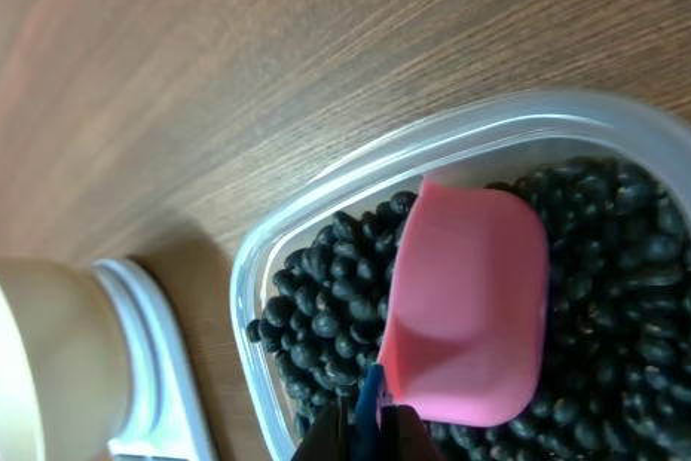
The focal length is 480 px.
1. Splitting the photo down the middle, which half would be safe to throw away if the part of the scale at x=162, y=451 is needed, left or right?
right
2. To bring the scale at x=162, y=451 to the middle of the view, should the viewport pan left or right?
left
